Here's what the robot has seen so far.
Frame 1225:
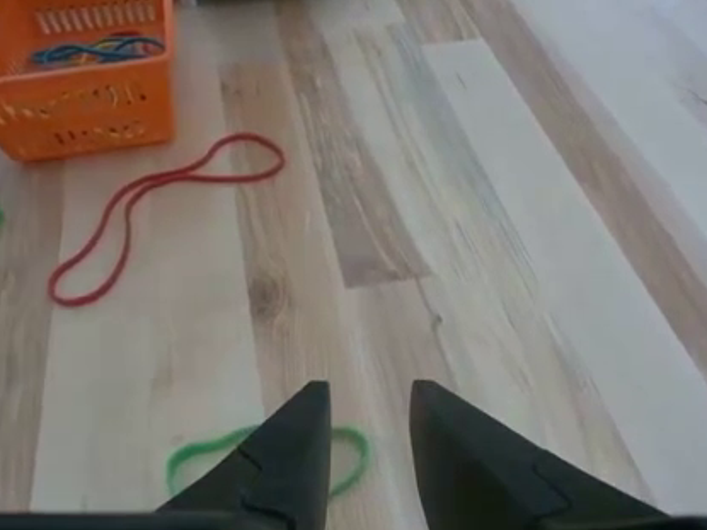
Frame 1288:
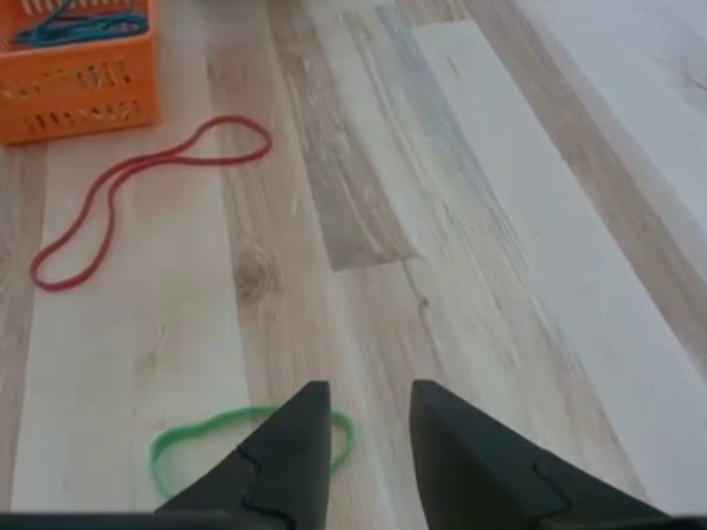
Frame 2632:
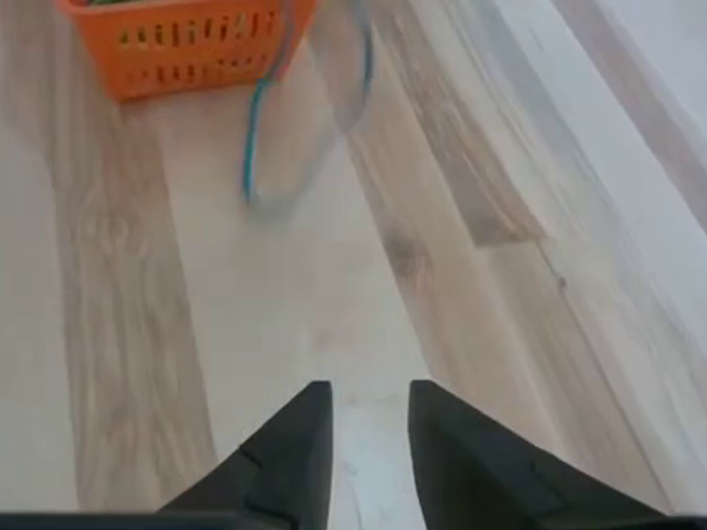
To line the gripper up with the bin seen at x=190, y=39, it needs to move 67 mm to the left.
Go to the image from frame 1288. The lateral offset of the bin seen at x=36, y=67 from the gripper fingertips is 141 mm to the left.
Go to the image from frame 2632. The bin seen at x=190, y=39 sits 238 mm from the camera.
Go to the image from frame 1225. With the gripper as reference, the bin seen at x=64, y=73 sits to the left.
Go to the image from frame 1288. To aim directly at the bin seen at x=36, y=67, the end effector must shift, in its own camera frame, up.
